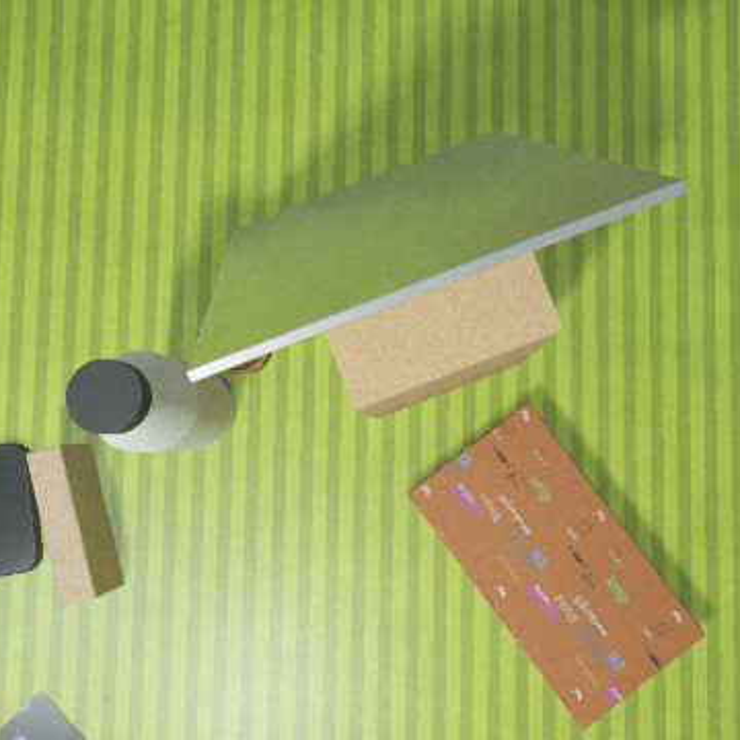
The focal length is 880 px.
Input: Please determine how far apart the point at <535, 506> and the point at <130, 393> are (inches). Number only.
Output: 9
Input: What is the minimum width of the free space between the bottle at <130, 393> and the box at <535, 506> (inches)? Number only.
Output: 4
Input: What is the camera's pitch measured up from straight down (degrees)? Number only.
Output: 6
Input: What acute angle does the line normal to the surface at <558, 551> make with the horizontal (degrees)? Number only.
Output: 90
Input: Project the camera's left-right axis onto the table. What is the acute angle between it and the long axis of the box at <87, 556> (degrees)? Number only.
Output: 75
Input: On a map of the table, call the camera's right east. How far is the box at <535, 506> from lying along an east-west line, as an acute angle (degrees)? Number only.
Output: 53
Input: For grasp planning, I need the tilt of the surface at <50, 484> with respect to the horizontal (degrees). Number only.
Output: 0
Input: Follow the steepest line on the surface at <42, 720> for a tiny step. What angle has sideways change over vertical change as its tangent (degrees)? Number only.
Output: 90
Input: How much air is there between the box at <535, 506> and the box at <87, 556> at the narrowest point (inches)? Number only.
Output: 6
